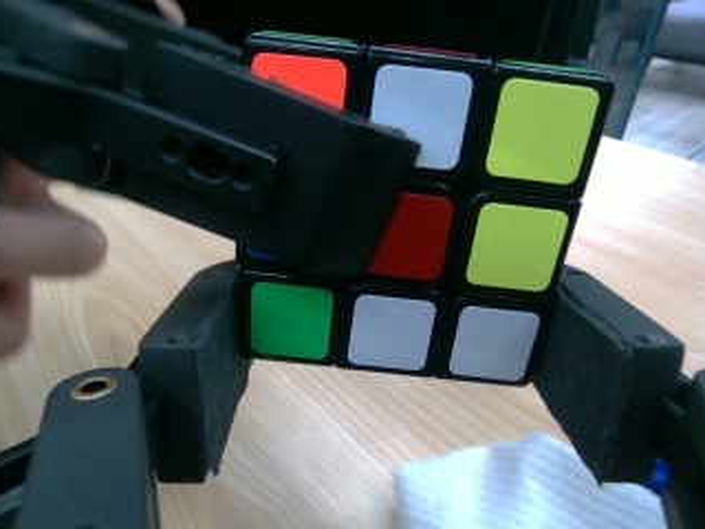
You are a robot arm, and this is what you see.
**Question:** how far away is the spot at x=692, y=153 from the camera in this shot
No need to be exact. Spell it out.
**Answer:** eighty-two inches

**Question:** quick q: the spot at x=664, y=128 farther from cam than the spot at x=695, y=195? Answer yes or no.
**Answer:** yes

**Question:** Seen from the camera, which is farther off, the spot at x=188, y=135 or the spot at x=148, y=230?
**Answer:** the spot at x=148, y=230

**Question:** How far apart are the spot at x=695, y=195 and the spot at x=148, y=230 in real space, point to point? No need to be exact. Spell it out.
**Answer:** sixteen inches

